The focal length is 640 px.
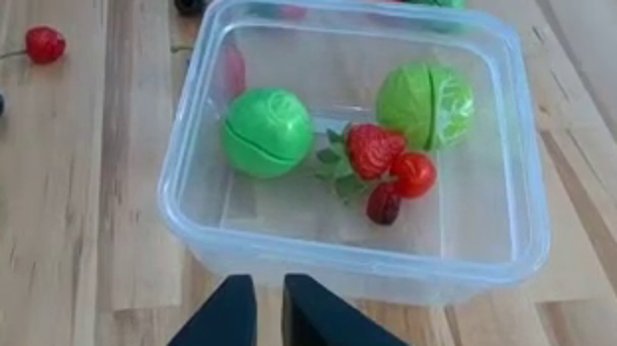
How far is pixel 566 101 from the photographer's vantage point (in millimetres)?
468

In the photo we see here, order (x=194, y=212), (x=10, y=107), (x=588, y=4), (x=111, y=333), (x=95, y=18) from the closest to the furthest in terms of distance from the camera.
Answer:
(x=111, y=333) < (x=194, y=212) < (x=10, y=107) < (x=95, y=18) < (x=588, y=4)

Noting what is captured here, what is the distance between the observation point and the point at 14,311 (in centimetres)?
30.7

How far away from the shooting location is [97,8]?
1.501 feet

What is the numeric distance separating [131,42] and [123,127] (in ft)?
0.264

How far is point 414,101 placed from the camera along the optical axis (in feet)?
1.259

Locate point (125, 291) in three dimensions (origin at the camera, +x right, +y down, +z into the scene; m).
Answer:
(-0.095, 0.061, 0.322)

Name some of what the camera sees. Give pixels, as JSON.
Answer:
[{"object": "clear tupperware", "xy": [360, 153]}]

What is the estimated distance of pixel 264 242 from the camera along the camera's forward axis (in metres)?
0.295

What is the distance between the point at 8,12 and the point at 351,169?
275mm

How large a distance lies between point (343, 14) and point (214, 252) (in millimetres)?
168

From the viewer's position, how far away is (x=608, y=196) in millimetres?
416

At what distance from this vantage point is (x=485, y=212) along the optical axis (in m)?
0.374

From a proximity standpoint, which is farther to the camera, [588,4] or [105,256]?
[588,4]

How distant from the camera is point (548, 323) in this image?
1.144ft

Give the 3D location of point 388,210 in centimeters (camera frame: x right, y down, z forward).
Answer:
(4.2, 2.1, 36.7)

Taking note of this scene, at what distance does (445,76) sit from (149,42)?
0.198 m

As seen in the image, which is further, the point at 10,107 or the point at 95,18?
the point at 95,18
